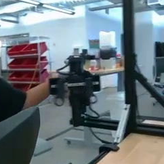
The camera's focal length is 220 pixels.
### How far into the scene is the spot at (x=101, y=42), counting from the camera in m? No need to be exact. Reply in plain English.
Looks like 3.2 meters.

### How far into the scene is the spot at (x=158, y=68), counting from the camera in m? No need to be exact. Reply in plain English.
Looks like 5.0 meters.

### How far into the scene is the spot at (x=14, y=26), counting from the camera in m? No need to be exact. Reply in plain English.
Looks like 5.6 meters.

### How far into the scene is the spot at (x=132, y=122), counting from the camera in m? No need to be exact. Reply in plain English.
Looks like 0.8 meters.

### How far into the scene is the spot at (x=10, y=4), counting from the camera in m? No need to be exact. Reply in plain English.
Looks like 5.3 meters.

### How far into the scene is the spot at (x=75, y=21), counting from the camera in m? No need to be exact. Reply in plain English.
Looks like 5.4 meters.

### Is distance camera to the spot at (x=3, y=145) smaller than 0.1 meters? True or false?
true

